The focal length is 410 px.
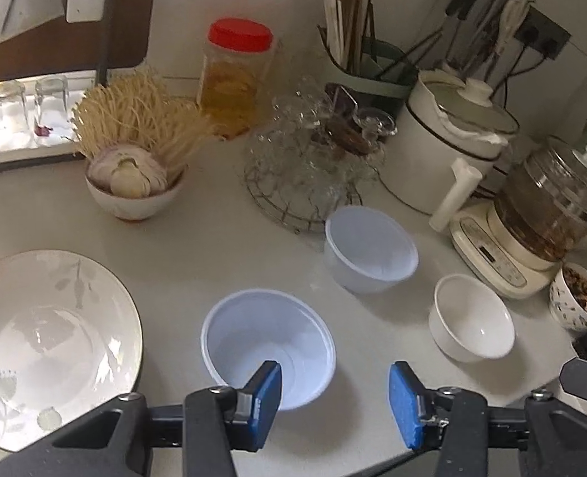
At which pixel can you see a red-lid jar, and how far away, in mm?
(238,76), 565 mm

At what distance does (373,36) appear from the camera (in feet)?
2.00

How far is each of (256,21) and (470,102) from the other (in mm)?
346

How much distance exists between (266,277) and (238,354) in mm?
106

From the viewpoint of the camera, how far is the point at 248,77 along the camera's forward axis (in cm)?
57.3

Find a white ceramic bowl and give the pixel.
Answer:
(472, 324)

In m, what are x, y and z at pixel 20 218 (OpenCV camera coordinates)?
(-0.318, -0.030, 0.408)

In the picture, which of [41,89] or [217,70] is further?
[217,70]

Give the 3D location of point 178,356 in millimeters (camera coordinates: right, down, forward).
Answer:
(-108, 106, 363)

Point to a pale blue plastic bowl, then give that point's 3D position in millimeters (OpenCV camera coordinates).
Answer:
(268, 348), at (-25, 107, 397)

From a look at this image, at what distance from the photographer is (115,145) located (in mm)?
391

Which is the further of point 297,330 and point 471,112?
point 471,112

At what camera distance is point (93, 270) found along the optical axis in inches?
13.41

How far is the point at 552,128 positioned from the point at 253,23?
937 millimetres

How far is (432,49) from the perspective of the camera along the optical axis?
26.71 inches

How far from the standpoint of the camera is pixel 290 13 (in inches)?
23.40

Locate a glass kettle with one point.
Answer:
(543, 215)

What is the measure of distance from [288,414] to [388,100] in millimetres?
509

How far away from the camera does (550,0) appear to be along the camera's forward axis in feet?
2.22

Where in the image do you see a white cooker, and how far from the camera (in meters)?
[454,148], 0.547 meters

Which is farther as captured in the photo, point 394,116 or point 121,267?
point 394,116

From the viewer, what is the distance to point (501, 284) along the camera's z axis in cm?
52.9

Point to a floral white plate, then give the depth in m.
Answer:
(39, 345), 0.304 m
